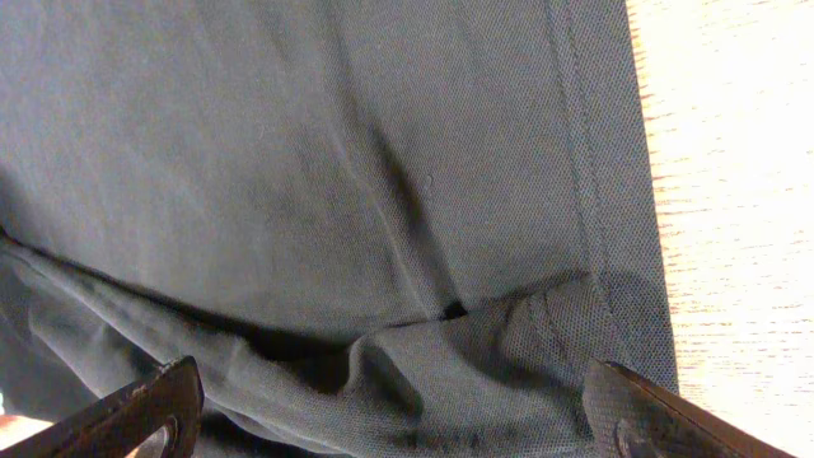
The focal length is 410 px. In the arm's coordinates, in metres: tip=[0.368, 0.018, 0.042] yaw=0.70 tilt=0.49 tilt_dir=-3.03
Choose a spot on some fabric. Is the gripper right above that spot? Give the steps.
Fabric: at (326, 192)
Spot straight below the gripper: (466, 306)
Offset right in the image: about -0.058 m
Offset up in the image: about 0.037 m
Image right, in the arm's axes = (cos(yaw), sin(yaw)) = (cos(0.70), sin(0.70)) = (0.765, 0.644)
Image up, in the arm's axes = (-sin(yaw), cos(yaw)) = (-0.644, 0.765)
Move = offset right * image right + offset up * image up = -0.058 * (0.765, 0.644) + 0.037 * (-0.644, 0.765) = (-0.068, -0.009) m
Goal = tip + move = (0.368, 0.018) + (-0.068, -0.009) = (0.300, 0.009) m
Length of the move = sqrt((-0.068)^2 + (-0.009)^2) = 0.069 m
Lined up (within 0.02 m)? 0.069 >= 0.02, so no
